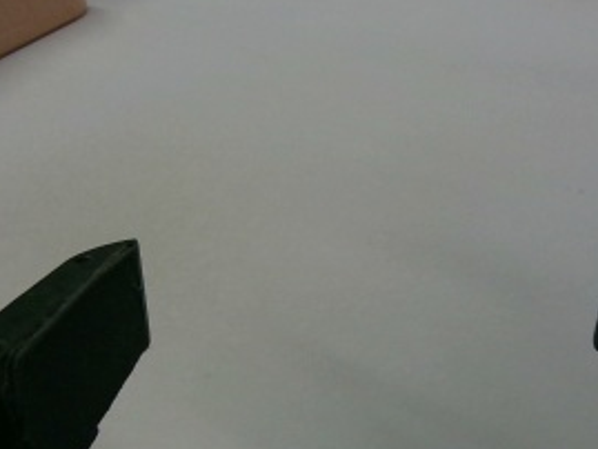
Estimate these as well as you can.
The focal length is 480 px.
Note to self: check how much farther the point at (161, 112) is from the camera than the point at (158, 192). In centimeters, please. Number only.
5.9
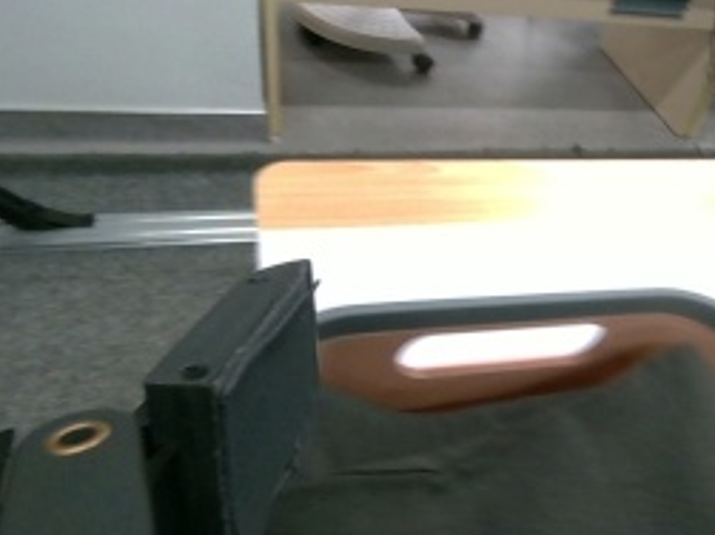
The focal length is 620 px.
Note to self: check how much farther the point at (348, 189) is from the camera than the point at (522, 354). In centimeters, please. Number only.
18.9
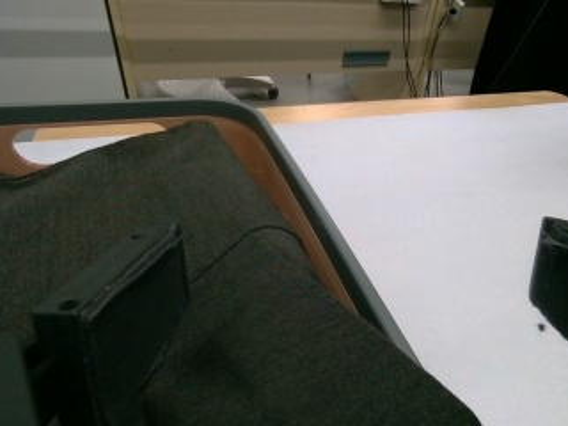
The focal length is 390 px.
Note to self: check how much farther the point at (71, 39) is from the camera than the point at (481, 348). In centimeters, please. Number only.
98.6
